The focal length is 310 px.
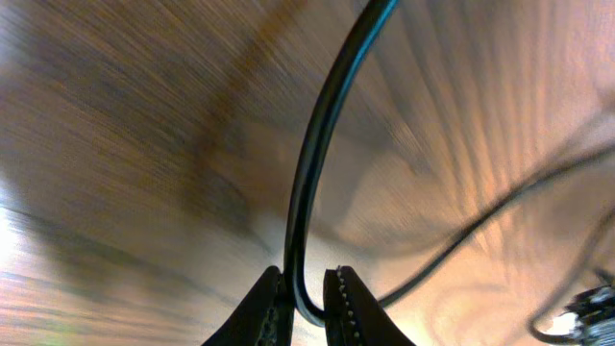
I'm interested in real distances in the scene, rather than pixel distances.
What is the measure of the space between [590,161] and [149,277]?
229 millimetres

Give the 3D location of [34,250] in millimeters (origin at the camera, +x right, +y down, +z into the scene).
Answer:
(-59, 17, 66)

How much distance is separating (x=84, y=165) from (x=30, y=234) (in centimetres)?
2.0

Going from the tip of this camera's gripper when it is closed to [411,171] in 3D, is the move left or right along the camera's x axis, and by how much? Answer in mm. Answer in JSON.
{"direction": "right", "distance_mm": 36}

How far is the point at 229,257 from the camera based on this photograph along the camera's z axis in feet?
0.307

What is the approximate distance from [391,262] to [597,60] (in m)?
0.114

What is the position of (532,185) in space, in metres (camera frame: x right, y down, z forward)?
(0.116, 0.006, 0.161)

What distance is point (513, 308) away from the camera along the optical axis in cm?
32.6

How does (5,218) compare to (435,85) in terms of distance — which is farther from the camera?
(435,85)

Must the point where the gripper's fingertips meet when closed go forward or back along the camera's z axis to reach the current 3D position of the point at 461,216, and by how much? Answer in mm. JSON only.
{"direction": "forward", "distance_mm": 51}

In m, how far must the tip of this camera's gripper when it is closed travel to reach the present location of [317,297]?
0.040

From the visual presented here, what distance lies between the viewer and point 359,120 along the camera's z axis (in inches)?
3.34

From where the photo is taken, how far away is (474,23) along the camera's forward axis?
8.3cm

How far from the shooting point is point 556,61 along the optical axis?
0.355ft

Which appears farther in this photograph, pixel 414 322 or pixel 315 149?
pixel 414 322

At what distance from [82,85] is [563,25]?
0.133 meters

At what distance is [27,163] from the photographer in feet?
0.186

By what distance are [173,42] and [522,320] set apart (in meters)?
0.493

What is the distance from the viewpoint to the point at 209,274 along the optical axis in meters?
0.094

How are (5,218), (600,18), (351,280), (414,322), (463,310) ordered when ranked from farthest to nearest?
(463,310) > (414,322) > (600,18) > (351,280) > (5,218)

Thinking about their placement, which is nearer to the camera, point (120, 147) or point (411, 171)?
point (120, 147)

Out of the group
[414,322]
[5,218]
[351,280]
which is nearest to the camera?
[5,218]

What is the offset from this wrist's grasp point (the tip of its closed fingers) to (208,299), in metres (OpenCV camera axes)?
(-0.032, 0.007, 0.006)

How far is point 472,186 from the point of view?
133mm

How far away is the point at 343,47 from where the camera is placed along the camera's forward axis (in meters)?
0.070

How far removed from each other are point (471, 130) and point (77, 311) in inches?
5.19

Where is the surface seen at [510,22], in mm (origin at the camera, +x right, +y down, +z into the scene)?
(57, -43, 88)
